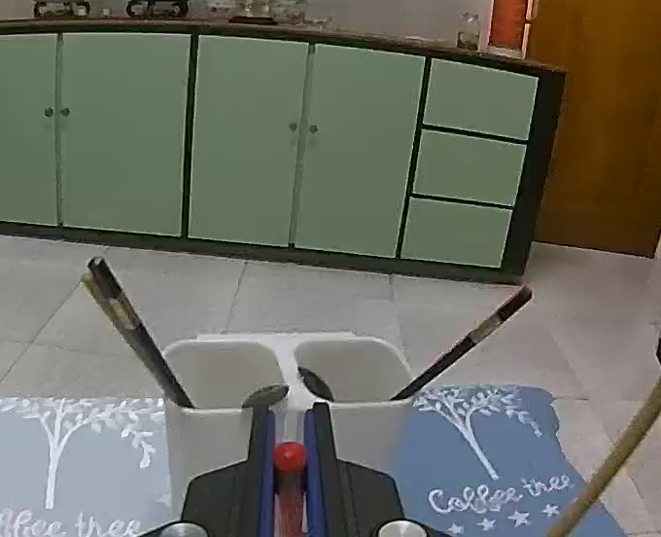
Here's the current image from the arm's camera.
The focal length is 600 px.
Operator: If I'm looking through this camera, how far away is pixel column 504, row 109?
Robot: That's 184.2 centimeters.
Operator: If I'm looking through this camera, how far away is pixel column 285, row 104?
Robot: That's 183.5 centimeters.
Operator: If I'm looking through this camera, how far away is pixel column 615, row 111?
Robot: That's 240.4 centimeters.
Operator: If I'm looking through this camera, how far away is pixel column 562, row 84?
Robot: That's 180.4 centimeters.
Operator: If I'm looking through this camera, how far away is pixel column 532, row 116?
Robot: That's 185.0 centimeters.
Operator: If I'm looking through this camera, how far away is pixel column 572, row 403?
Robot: That's 147.0 centimeters.
